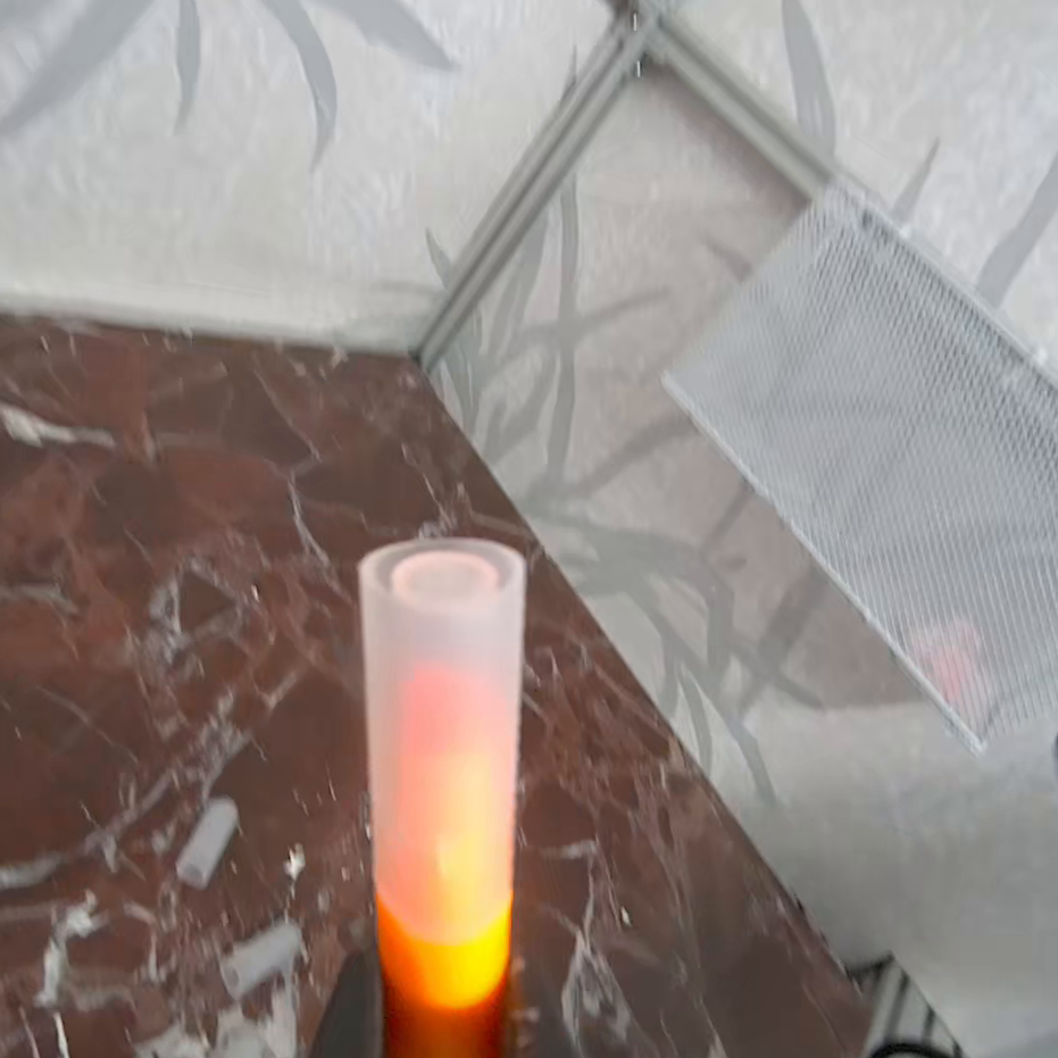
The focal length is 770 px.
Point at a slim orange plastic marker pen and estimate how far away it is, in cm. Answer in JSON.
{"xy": [447, 901], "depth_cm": 7.8}
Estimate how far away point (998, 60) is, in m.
0.56
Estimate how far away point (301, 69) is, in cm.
56.3
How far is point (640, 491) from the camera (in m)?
0.77
